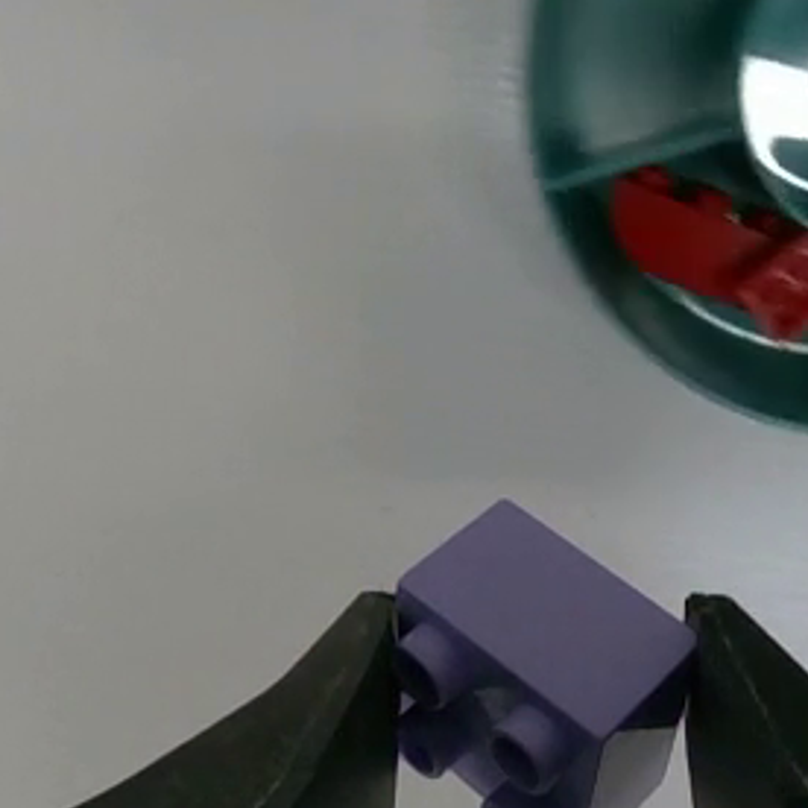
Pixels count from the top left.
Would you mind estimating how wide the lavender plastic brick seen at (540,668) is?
About 1.6 in.
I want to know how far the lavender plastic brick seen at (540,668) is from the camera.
About 5.0 in.
